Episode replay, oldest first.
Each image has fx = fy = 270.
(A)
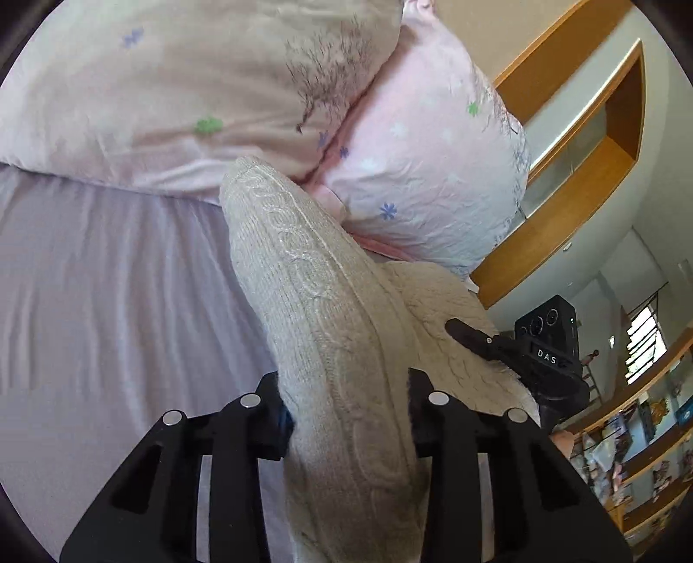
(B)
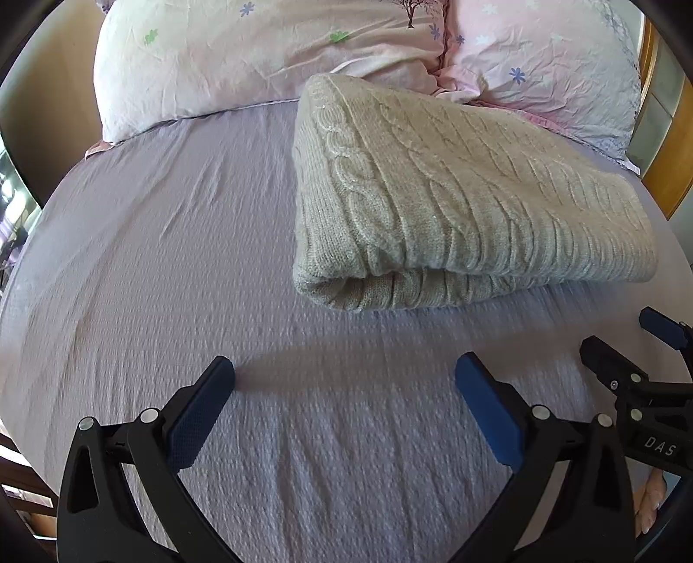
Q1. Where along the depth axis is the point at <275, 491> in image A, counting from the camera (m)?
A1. 0.113 meters.

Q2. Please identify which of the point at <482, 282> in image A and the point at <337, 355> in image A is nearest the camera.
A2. The point at <337, 355> in image A.

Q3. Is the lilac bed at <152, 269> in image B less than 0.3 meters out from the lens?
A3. Yes.

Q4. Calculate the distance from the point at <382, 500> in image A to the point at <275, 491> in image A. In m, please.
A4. 0.089 meters.

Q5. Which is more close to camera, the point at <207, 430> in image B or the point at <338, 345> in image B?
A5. The point at <207, 430> in image B.

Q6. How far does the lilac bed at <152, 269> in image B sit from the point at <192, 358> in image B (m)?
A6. 0.075 meters.

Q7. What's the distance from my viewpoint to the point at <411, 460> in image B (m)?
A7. 0.090 meters.

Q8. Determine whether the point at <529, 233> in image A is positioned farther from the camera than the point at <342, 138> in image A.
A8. Yes.

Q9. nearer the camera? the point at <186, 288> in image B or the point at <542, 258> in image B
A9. The point at <542, 258> in image B.

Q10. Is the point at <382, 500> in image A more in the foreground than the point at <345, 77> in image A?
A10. Yes.

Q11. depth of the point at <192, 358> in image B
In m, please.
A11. 0.113 meters.

